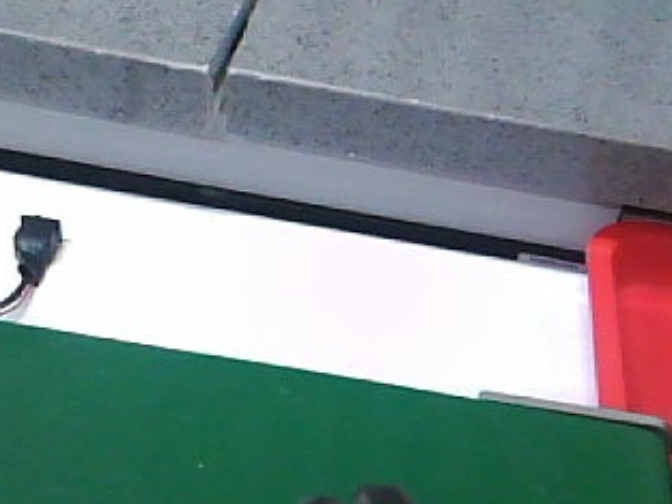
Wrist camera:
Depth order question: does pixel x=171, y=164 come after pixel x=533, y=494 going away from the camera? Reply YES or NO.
YES

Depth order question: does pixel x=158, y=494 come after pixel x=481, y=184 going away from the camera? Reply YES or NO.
NO

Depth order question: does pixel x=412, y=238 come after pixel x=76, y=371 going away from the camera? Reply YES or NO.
YES

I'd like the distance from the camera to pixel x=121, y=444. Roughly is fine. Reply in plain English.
38 centimetres from the camera.

